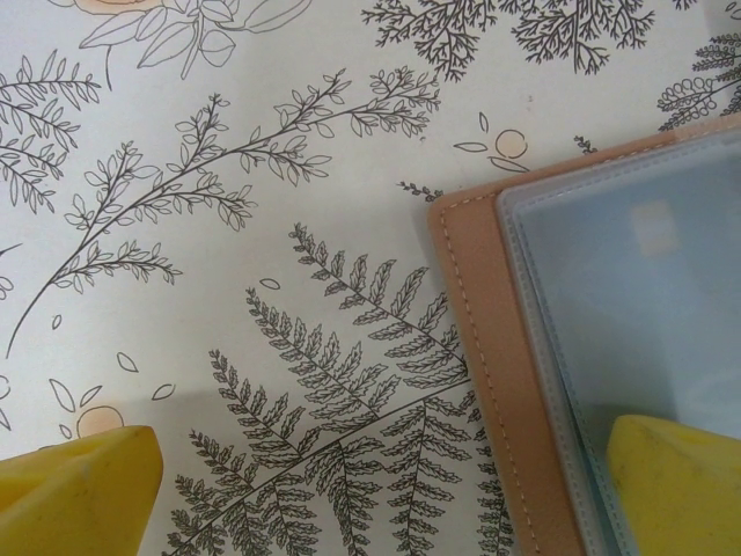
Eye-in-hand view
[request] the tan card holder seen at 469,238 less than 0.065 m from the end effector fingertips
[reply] Yes
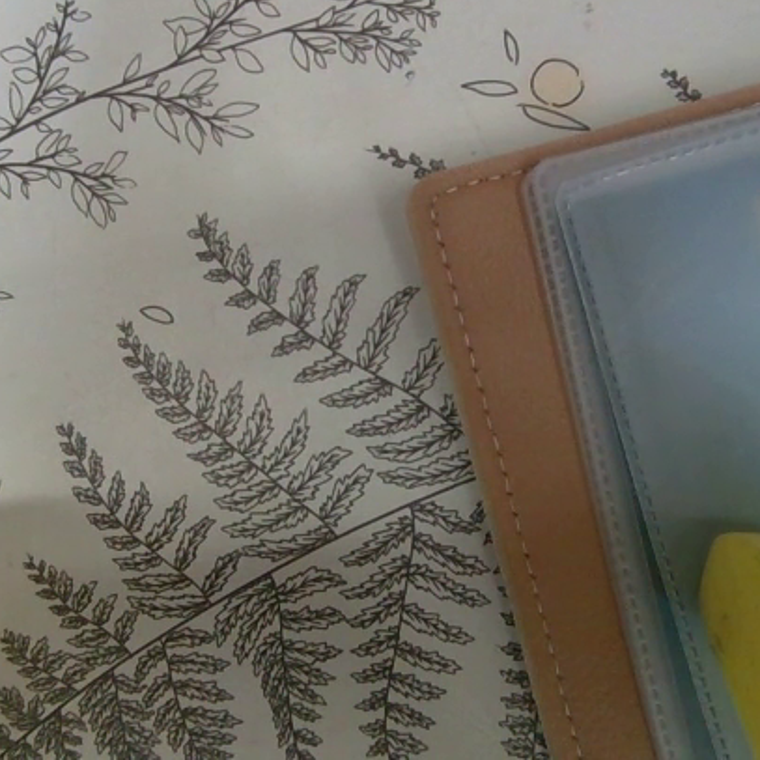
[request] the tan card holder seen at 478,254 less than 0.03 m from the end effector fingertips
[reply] No
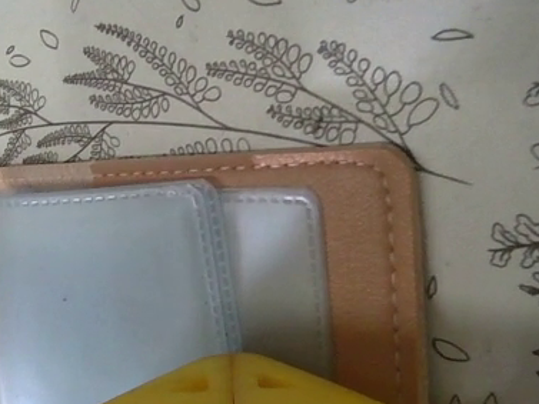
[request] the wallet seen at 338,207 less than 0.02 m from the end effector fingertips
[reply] No
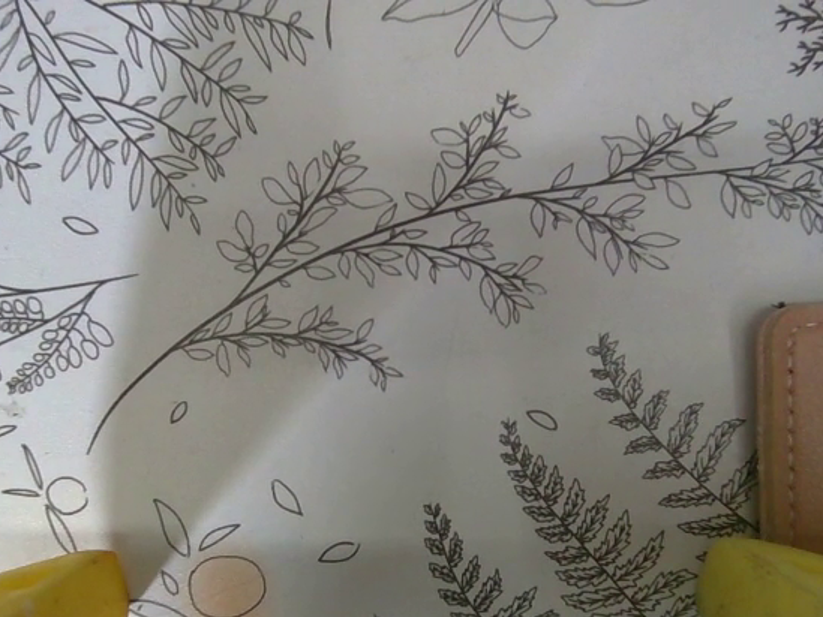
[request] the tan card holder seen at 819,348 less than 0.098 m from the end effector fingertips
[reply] Yes
